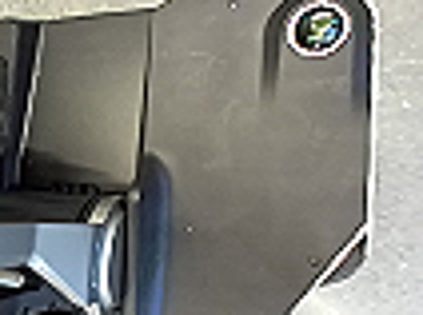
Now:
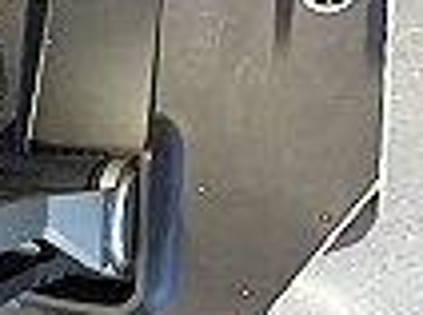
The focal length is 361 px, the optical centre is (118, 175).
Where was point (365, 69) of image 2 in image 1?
[352, 114]
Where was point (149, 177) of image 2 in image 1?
[137, 217]
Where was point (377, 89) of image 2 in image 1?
[363, 134]
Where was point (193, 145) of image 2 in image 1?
[182, 185]
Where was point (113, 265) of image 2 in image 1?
[100, 305]
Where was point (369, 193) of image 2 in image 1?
[355, 239]
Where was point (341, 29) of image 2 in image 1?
[327, 74]
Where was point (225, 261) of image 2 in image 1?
[214, 302]
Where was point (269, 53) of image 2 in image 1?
[256, 95]
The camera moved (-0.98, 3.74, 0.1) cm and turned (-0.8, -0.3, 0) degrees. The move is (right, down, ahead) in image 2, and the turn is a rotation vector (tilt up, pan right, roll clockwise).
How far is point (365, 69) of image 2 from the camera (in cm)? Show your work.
Same point in image 1: (352, 114)
Lens distortion: small
Without the rotation = (352, 114) rotated by (0.8, 0.3, 0) degrees = (355, 109)
Shift in y = 109 - 69 = 40 px
Pixels from centre = 109 - 175 = -66 px
Depth = (focal length * move down - pixels from centre * move ahead) / shift = (361 * 3.74 - (-66) * 0.1) / 40 = (1350.14 - (-6.6)) / 40 = 1356.74 / 40 = 33.9 cm
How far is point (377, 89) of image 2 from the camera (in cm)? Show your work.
Same point in image 1: (363, 134)
Lens distortion: small
Without the rotation = (363, 134) rotated by (0.8, 0.3, 0) degrees = (366, 129)
Shift in y = 129 - 89 = 40 px
Pixels from centre = 129 - 175 = -46 px
Depth = (focal length * move down - pixels from centre * move ahead) / shift = (361 * 3.74 - (-46) * 0.1) / 40 = (1350.14 - (-4.6)) / 40 = 1354.74 / 40 = 33.9 cm
